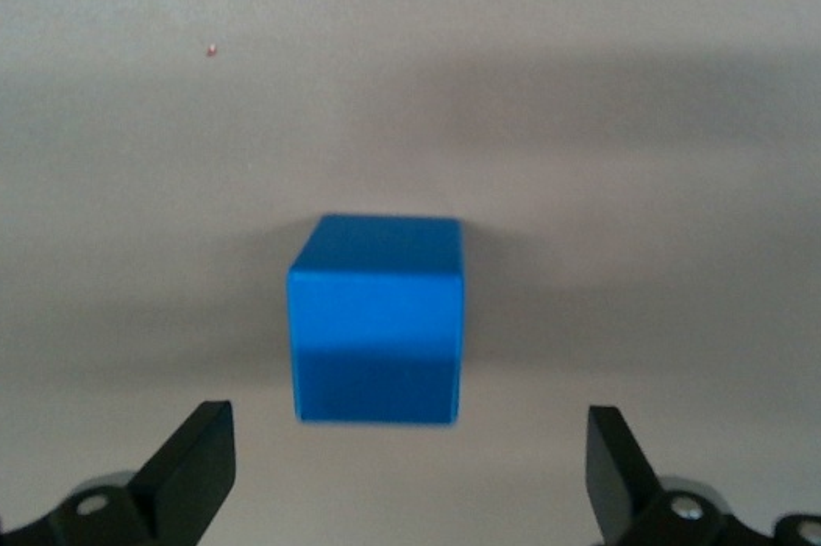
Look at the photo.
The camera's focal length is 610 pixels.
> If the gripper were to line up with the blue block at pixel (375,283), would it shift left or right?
left
